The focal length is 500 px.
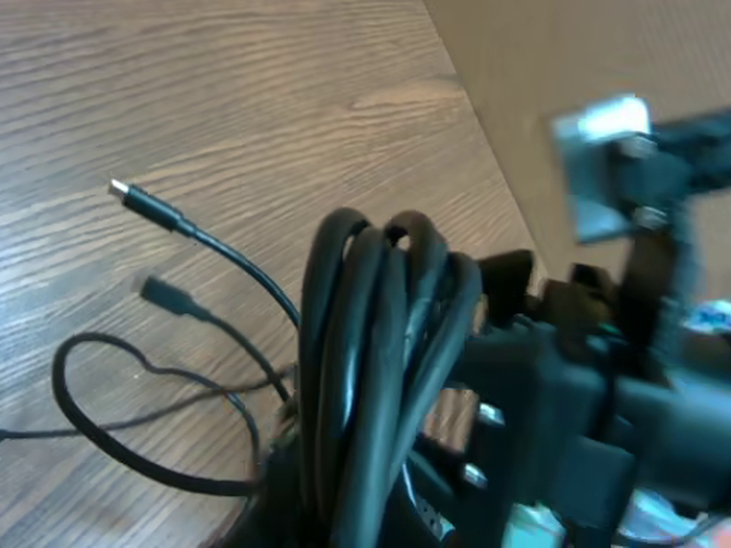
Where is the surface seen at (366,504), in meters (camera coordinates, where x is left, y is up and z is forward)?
(0.000, -0.031, 0.066)

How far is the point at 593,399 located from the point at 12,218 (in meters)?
0.36

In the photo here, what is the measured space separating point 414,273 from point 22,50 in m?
0.40

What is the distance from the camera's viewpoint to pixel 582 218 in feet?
0.48

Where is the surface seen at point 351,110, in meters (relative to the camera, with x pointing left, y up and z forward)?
(0.018, 0.190, 0.576)

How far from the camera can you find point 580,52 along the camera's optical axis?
0.65 m

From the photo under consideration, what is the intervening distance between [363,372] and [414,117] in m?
0.63

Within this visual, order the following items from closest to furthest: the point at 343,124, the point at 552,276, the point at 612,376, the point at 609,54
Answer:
the point at 612,376, the point at 343,124, the point at 609,54, the point at 552,276

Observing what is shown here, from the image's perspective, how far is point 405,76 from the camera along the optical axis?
66.3cm

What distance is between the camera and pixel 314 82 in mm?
546

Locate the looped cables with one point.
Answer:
(387, 335)

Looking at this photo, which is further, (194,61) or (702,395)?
(194,61)

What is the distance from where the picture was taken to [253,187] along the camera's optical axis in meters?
0.46

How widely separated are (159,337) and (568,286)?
303 mm

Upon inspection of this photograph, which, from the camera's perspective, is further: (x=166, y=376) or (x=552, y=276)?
(x=552, y=276)

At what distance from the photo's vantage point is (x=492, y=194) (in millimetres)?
748

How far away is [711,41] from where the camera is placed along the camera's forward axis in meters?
0.57

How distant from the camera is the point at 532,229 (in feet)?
2.60
